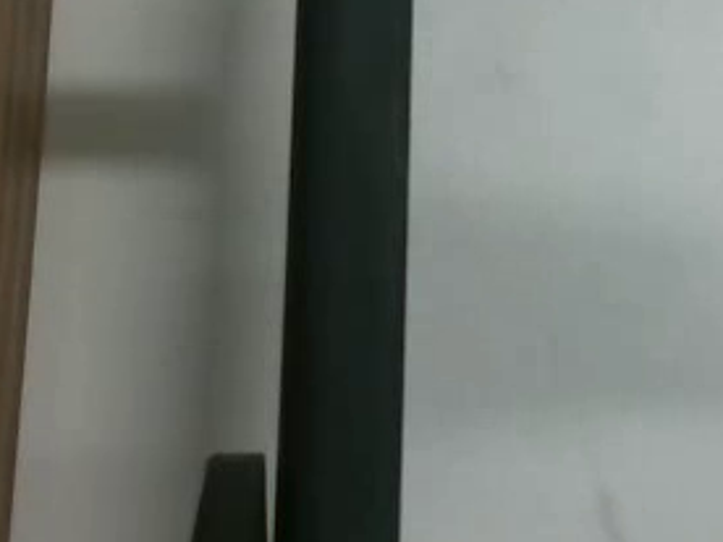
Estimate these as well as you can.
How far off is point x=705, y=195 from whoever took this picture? Around 27.3 centimeters.
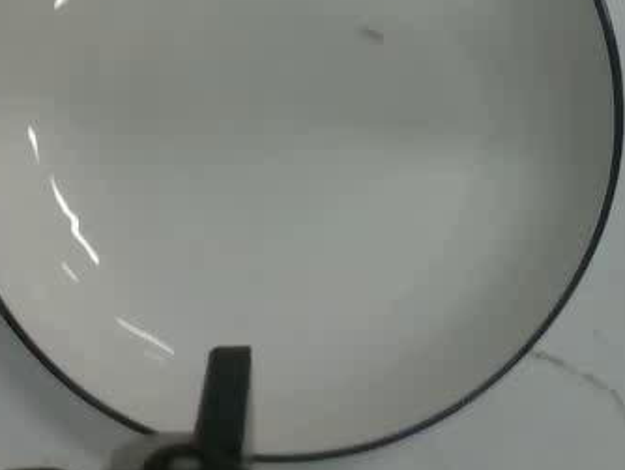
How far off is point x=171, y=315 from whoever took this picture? Around 33.3 centimeters.
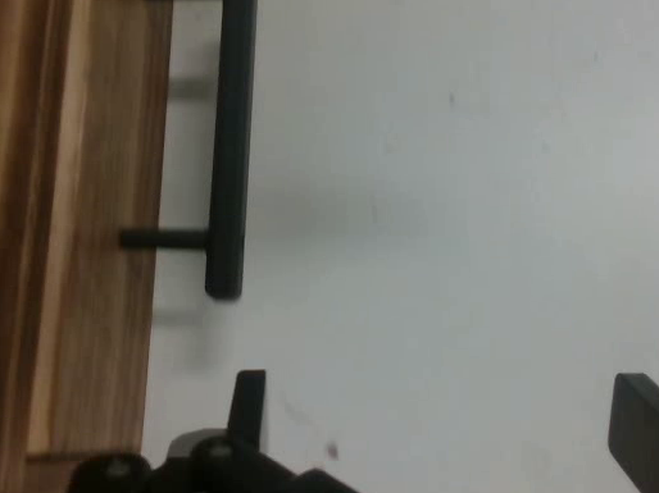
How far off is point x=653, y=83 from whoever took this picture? Around 40.8 centimeters.
